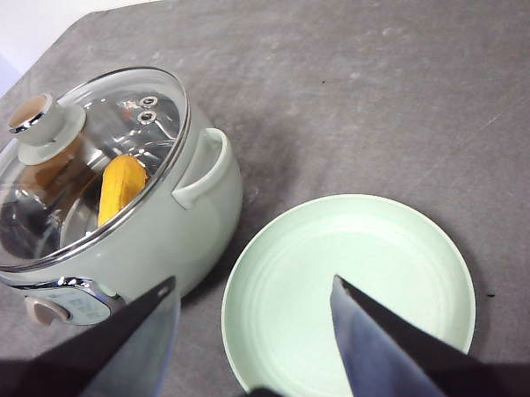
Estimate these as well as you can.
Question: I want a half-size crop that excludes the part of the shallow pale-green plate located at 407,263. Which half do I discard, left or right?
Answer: right

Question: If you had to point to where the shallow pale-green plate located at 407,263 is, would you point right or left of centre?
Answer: right

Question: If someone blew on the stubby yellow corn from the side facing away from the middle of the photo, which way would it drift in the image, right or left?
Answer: right

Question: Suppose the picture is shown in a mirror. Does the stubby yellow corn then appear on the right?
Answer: yes

